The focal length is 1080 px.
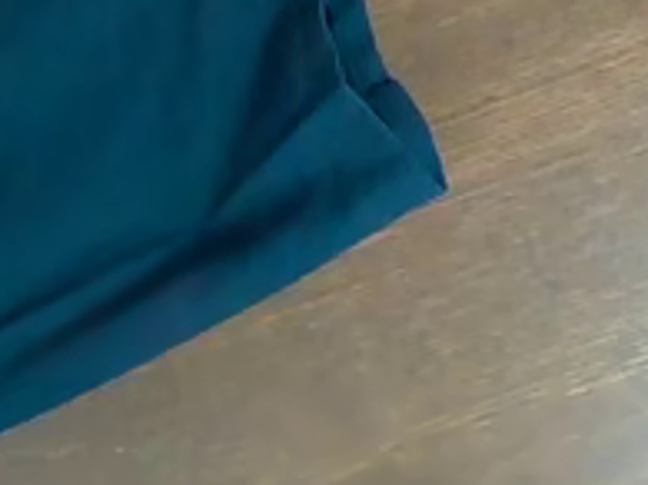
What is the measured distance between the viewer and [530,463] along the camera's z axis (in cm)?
39.2

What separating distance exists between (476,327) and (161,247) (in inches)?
4.58

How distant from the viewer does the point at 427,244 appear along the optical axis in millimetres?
393

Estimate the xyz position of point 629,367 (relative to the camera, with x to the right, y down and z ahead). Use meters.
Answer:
(0.110, 0.045, 0.385)

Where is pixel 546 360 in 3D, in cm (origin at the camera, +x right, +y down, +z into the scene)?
(8.1, 4.2, 38.9)

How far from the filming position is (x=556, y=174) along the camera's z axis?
1.262 feet

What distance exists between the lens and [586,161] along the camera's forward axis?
383 millimetres

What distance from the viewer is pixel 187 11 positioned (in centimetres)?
39.5

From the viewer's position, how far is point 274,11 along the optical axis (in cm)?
39.1

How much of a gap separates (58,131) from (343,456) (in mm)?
157

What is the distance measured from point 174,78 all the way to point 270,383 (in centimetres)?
11.6

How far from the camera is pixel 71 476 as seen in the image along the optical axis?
0.42m

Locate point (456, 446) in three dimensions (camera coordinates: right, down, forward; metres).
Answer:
(0.049, 0.073, 0.396)

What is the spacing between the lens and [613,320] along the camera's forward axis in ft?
1.26

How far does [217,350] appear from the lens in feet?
1.33

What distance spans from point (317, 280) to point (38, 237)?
0.330 ft

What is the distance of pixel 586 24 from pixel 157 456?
222mm

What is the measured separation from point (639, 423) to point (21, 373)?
222 millimetres
